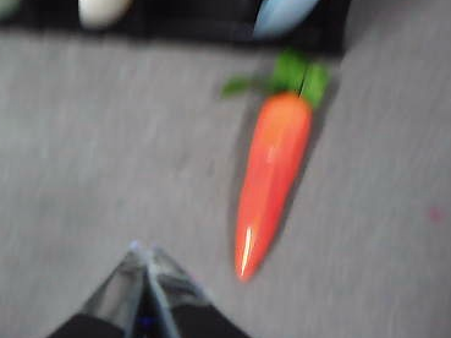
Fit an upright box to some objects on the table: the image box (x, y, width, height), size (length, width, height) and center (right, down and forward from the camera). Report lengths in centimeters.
- orange toy carrot: [235, 53, 93, 227]; [17.0, 3.7, 3.6]; [3.5, -0.5, 40.6] cm

